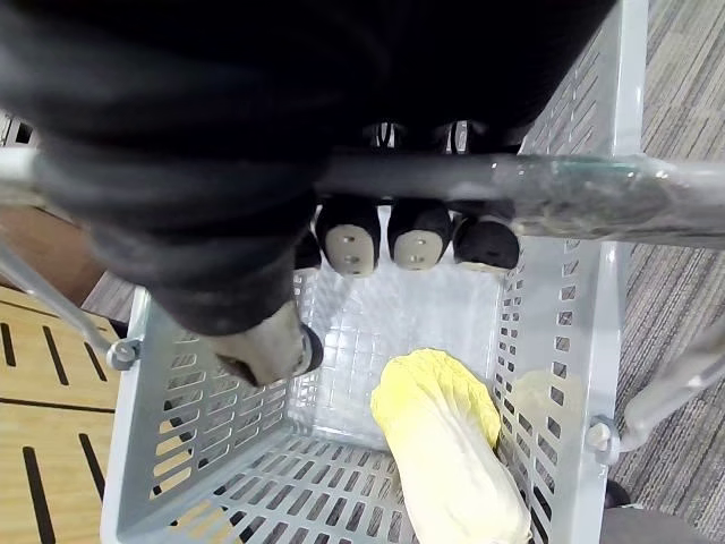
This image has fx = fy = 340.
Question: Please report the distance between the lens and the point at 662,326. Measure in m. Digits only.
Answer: 0.534

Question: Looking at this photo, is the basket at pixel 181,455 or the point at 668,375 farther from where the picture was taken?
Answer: basket at pixel 181,455

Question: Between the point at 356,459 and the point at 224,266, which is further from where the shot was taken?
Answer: point at 356,459

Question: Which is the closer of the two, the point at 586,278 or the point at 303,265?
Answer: point at 303,265

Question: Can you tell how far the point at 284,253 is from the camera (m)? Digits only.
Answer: 0.067

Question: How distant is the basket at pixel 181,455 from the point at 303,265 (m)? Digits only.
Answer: 0.221

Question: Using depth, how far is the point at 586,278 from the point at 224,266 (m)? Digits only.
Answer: 0.168

